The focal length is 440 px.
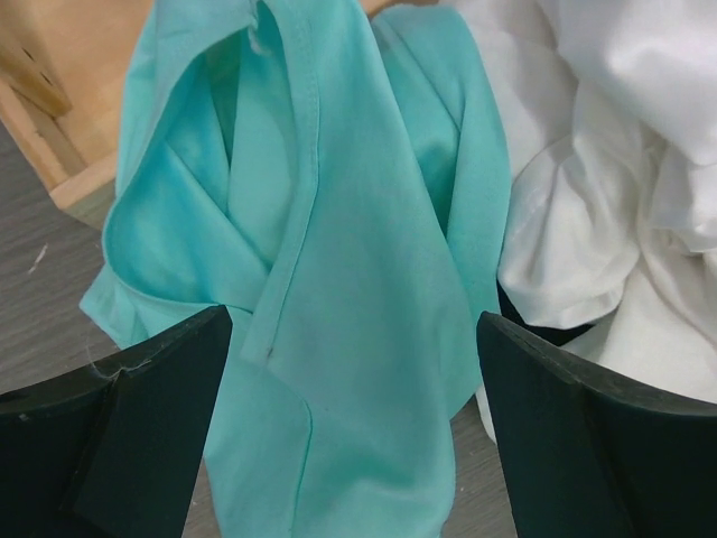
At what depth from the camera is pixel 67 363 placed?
0.30m

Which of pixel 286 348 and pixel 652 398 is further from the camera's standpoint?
pixel 286 348

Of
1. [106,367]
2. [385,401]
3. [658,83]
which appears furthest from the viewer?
[385,401]

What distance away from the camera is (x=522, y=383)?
0.11 m

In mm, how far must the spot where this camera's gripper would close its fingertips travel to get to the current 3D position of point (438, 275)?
46

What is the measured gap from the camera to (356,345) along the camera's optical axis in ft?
0.65

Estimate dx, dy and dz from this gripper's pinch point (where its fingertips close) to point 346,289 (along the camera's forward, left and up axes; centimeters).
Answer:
(4.7, 0.3, 0.9)

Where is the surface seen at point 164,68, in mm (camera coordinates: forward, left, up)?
(208, 93, 96)

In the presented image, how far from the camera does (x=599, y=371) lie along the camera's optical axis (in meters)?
0.09

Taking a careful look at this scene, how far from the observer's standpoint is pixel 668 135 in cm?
12.8

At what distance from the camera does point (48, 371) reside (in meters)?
0.30

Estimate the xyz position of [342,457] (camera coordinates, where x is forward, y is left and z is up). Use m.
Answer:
(0.224, 0.008, -0.096)

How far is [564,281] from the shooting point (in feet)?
0.54

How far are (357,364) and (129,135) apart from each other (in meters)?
0.19

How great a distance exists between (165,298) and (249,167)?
0.09 metres

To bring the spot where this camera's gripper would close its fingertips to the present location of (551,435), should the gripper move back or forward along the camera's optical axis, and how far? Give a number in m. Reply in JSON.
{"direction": "back", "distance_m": 0.057}

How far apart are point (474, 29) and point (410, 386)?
5.95 inches

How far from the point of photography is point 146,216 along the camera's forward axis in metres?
0.25

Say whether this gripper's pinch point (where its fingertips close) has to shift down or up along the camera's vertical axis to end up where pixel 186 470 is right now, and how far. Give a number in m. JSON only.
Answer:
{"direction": "down", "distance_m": 0.035}

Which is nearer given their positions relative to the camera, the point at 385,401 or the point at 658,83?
the point at 658,83

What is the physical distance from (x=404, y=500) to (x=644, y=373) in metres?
0.12

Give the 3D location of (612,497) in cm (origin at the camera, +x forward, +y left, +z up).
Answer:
(7.2, -4.2, -3.7)

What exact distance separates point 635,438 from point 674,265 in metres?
0.12

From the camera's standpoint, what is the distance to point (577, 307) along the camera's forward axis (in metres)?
0.17

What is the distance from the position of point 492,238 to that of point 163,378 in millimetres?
131

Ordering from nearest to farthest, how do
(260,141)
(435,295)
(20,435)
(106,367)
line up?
1. (20,435)
2. (106,367)
3. (435,295)
4. (260,141)

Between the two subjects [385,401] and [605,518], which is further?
[385,401]
